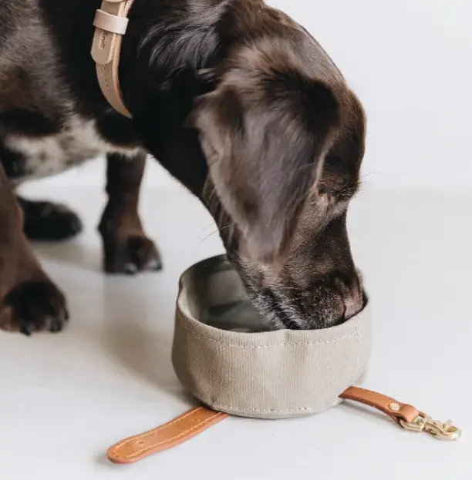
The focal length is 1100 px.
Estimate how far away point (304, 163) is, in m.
0.841
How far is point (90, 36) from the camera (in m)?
0.999
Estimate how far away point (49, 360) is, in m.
1.006
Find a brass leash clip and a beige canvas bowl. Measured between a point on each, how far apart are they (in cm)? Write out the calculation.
Brass leash clip: pixel (433, 427), depth: about 89.2 cm
Beige canvas bowl: pixel (258, 351), depth: about 88.0 cm
Gap across the image: about 15.5 cm
Depth gap = 89.2 - 88.0 = 1.2 cm
Straight-line distance = sqrt(gap across the image^2 + depth gap^2) = sqrt(15.5^2 + 1.2^2) = 15.5 cm
